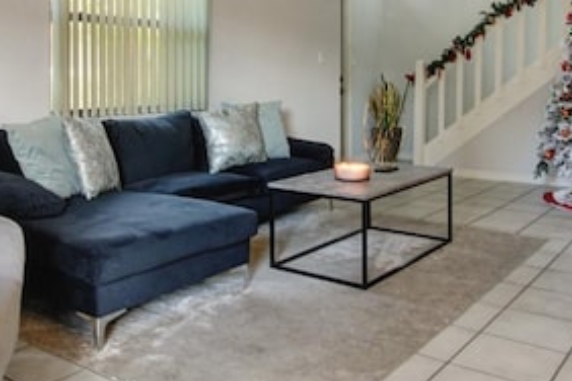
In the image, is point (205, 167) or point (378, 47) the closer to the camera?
point (205, 167)

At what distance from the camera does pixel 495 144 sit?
689 cm

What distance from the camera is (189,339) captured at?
9.16ft

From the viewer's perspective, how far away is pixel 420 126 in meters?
6.76

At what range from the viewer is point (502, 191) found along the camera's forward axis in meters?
6.26

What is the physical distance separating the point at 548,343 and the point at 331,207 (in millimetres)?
2759

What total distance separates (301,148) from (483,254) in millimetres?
1795

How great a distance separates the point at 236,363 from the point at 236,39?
11.0ft

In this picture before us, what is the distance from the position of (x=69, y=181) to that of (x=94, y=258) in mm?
1064

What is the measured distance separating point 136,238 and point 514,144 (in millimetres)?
5093

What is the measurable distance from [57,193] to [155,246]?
0.89 metres

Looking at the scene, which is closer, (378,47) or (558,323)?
(558,323)

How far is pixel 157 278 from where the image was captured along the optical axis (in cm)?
293

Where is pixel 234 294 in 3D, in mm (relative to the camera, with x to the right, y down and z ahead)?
(-265, 525, 3308)

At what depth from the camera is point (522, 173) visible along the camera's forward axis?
22.3ft

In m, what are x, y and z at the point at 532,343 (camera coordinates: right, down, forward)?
(1.04, 0.64, 2.76)

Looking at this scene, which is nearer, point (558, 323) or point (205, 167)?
point (558, 323)

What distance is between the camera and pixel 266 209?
4.56 meters

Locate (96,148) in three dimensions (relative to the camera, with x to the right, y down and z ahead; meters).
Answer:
(-1.11, -0.25, 3.70)

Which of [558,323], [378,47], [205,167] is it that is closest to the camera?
[558,323]

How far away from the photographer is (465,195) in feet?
19.9

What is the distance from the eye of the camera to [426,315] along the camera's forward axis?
3.05 metres

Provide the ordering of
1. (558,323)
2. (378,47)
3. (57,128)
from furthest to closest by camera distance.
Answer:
(378,47)
(57,128)
(558,323)
